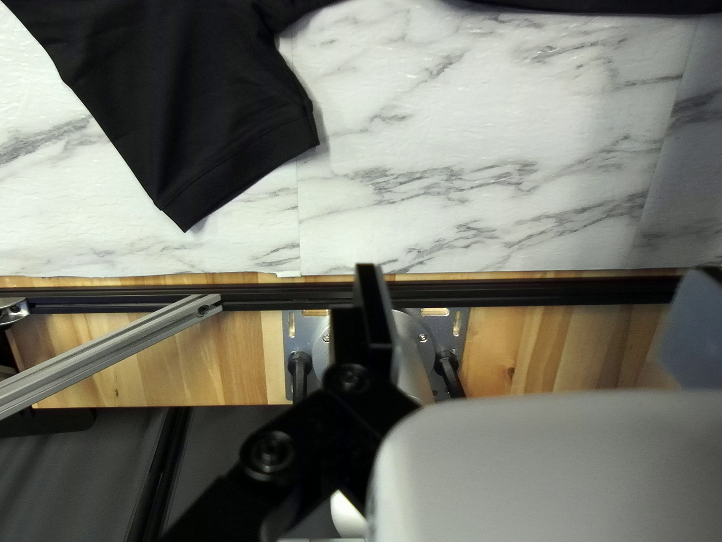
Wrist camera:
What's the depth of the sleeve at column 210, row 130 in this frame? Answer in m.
0.425m
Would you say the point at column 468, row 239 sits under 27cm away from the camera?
nope
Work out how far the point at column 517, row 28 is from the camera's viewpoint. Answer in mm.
416mm
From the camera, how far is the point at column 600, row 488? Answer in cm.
6.9cm
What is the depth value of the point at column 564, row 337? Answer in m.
0.570m
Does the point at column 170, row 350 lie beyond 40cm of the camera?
yep
